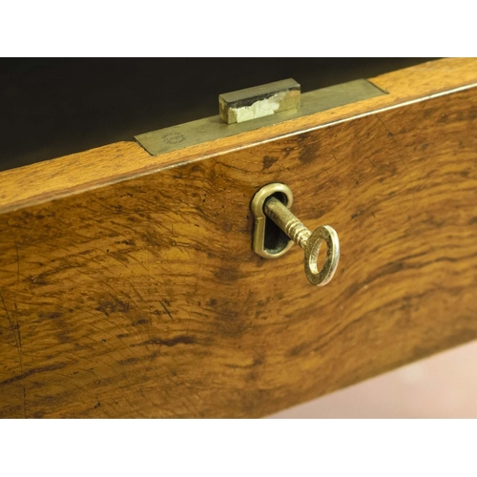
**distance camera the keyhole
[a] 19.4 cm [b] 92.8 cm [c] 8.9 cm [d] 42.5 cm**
d

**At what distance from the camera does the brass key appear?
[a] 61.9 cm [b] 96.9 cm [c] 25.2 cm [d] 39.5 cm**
d

